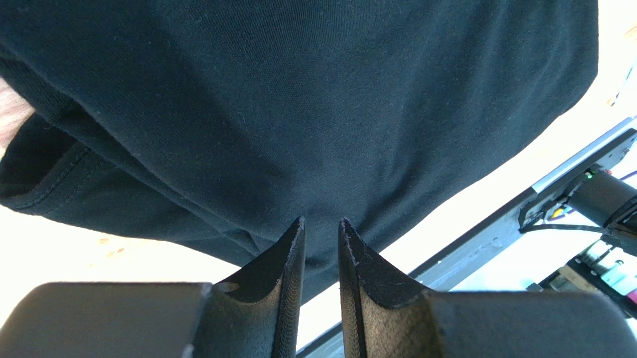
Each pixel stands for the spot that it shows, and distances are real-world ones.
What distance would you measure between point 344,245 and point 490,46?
0.448ft

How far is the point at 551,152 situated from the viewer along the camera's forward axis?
1.202 feet

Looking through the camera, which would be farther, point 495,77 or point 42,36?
point 495,77

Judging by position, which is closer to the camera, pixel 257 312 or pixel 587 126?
pixel 257 312

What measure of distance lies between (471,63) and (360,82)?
2.74 inches

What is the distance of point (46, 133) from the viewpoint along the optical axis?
0.390 feet

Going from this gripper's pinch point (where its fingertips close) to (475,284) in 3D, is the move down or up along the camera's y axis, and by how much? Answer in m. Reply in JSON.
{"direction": "down", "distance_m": 0.155}

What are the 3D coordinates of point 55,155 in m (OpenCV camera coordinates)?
(-0.101, -0.010, 0.121)

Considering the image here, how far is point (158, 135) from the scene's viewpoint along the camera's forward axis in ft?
0.384

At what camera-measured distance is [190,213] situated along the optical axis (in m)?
0.158

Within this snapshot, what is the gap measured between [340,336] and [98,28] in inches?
15.82

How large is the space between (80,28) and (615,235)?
1.761ft

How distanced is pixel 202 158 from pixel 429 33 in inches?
4.61

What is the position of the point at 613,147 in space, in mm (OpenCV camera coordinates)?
(387, -46, 426)

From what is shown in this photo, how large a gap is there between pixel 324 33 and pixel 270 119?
1.59 inches

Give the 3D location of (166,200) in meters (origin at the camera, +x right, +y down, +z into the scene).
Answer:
(-0.072, 0.008, 0.149)

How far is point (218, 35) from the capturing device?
0.363ft

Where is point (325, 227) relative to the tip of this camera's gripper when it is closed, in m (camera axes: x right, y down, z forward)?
(0.002, 0.009, 0.048)

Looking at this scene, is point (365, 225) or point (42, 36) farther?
point (365, 225)

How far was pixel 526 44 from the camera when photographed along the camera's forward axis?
176 millimetres

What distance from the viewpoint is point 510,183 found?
36.8 centimetres

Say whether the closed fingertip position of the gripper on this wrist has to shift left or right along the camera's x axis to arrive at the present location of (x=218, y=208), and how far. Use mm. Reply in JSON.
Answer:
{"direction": "left", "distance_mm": 46}

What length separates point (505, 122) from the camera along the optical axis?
20.3 cm

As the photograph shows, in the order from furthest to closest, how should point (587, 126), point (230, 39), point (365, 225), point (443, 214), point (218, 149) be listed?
point (587, 126) → point (443, 214) → point (365, 225) → point (218, 149) → point (230, 39)

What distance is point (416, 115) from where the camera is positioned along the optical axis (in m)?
0.183

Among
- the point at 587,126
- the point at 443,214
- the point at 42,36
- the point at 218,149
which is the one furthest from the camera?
the point at 587,126

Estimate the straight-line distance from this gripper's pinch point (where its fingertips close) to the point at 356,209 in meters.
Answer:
0.061
